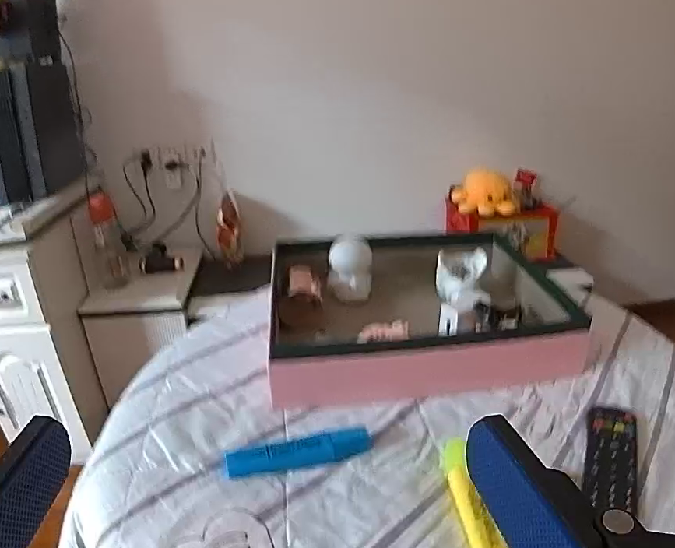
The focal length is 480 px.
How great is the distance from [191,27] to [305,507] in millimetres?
1366

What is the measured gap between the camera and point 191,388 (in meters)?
0.39

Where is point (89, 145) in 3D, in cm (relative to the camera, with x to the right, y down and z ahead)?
(-76.5, -41.1, 132.5)

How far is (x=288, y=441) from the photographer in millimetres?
320

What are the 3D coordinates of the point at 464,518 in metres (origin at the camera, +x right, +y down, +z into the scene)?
(0.082, 0.147, 0.260)

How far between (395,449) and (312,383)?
0.276 feet

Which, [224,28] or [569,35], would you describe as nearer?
[224,28]

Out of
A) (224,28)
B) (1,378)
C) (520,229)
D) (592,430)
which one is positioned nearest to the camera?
(592,430)

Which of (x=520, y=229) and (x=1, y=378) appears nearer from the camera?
(x=1, y=378)

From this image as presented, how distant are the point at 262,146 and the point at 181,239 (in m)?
0.39

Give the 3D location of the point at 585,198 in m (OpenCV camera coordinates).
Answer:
(0.935, -0.277, 1.612)

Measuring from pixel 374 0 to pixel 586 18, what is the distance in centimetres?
79.3

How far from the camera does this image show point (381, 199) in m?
1.52

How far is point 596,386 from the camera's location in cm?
37.8

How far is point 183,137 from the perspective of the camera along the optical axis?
1363 millimetres

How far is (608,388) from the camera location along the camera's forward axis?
1.218 feet

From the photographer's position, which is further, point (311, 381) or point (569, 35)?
point (569, 35)

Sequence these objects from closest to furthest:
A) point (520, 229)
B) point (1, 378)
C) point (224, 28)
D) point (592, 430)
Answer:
point (592, 430) < point (1, 378) < point (224, 28) < point (520, 229)

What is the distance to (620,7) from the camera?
136.3 cm

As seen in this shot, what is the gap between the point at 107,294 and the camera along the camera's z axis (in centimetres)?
120.9

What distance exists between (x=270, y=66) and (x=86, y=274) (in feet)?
2.65

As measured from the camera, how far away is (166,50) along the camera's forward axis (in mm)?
1256

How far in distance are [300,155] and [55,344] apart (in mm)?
890
